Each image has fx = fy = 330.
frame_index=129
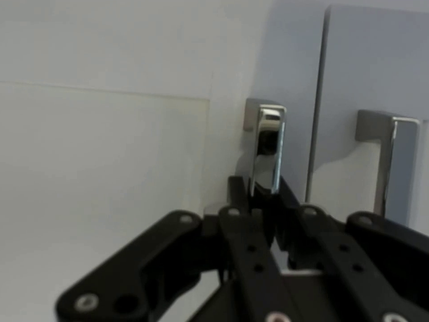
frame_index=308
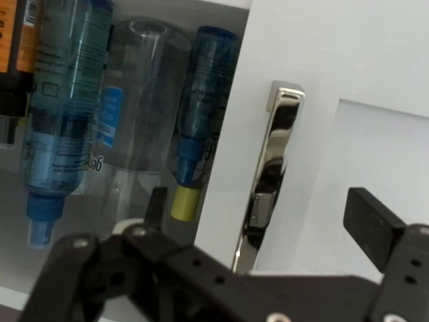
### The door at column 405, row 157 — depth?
180 mm.

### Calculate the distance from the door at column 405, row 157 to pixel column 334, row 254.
65 mm or so.

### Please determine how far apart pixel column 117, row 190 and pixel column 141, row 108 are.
I get 74 mm.

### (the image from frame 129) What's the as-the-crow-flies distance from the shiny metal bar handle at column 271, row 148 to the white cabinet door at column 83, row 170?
Around 102 mm.

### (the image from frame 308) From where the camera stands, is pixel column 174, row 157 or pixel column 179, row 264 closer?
Pixel column 179, row 264.

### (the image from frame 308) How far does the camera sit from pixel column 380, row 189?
183 mm from the camera.

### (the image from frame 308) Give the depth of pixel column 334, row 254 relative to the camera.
I'd estimate 189 mm.

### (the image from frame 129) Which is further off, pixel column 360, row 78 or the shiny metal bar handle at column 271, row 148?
I think pixel column 360, row 78.

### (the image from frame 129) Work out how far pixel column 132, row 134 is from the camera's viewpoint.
That's 177 mm.

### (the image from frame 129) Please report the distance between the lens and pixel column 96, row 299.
I'd estimate 81 mm.

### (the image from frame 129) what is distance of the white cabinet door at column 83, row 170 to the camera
Roughly 176 mm from the viewpoint.

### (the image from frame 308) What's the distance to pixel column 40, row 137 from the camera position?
Approximately 232 mm.

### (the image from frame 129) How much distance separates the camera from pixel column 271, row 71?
I'd say 181 mm.

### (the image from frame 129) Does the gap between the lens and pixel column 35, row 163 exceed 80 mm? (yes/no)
Yes.

